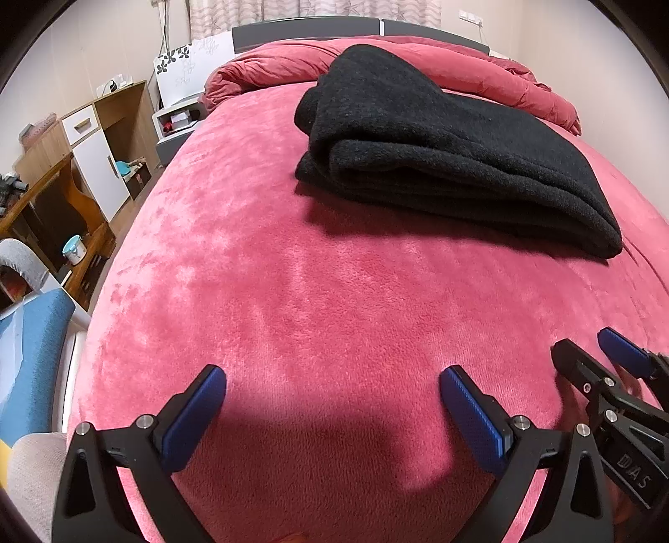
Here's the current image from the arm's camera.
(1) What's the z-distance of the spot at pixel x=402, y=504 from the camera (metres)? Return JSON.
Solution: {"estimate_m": 0.064}
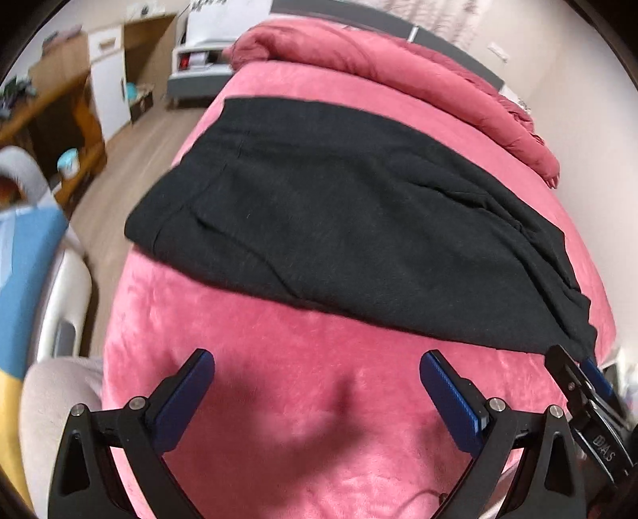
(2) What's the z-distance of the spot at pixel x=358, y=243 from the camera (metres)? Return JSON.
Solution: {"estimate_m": 0.229}
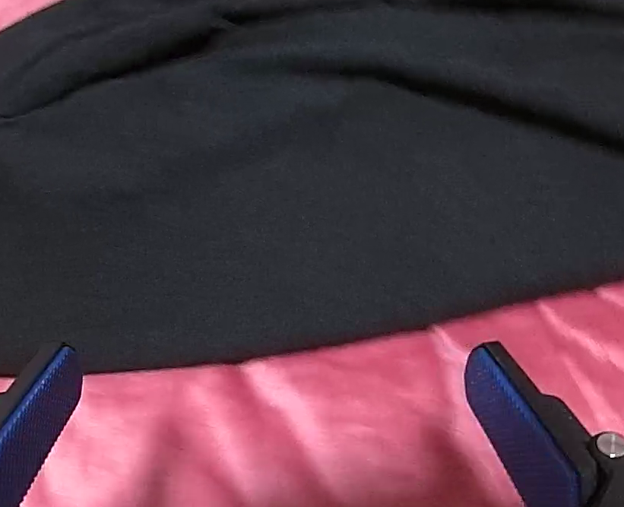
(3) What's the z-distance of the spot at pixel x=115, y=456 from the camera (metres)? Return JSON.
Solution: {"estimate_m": 0.187}
